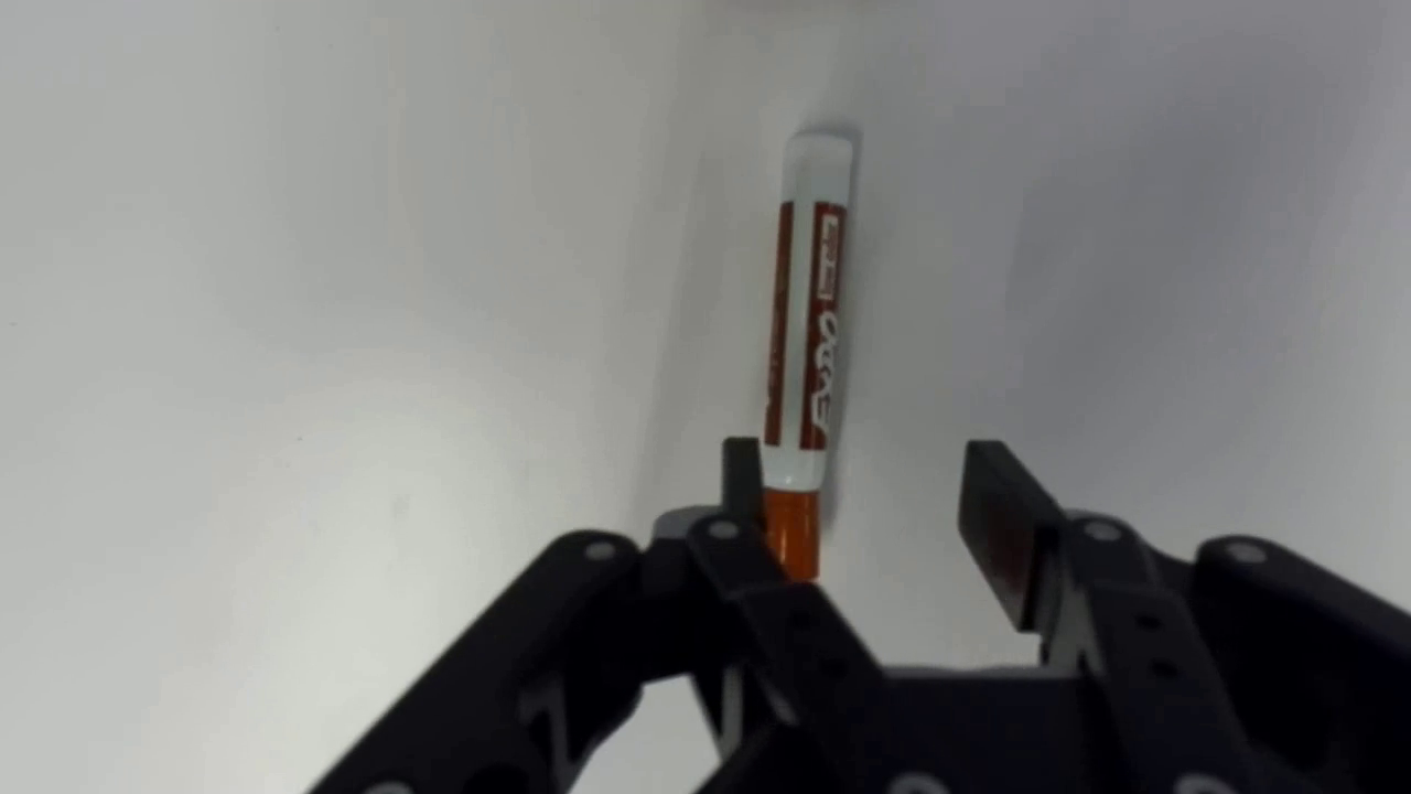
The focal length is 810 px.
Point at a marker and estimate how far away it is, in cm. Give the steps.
Pixel: (816, 152)
Edges: (769, 353), (835, 358)
Size in the image = √((835 - 769)² + (358 - 353)²) = 66 px
Physical size ≈ 1.8 cm
Distance = focal length × physical size / size in the image = 810 × 1.8 / 66 = 22.1 cm
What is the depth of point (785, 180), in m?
0.226
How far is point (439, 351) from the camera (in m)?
0.230
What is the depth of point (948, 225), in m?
0.231
